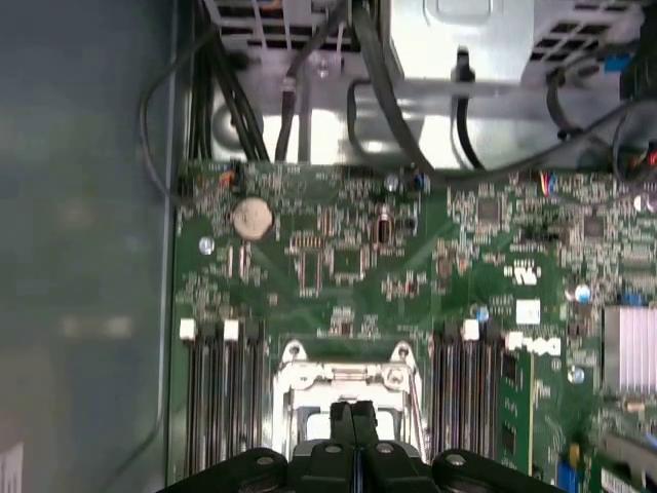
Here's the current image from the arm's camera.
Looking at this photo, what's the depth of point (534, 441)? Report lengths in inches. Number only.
8.4

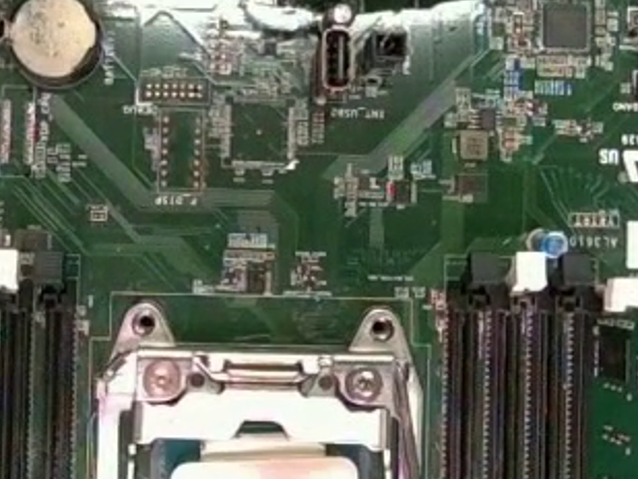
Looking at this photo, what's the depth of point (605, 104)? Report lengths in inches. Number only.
8.2

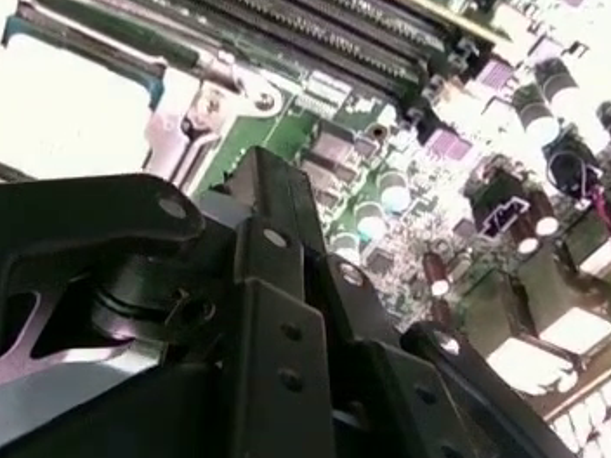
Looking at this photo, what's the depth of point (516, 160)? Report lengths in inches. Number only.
7.9

